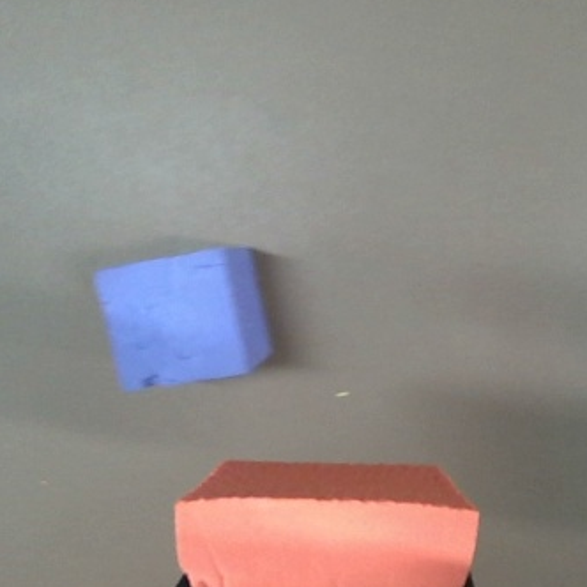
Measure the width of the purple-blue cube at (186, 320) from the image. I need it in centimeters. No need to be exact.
8cm.
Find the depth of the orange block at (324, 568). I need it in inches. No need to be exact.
5in.
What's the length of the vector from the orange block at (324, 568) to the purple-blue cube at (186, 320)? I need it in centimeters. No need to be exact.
21cm.
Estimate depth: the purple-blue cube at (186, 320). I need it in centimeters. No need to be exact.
31cm.
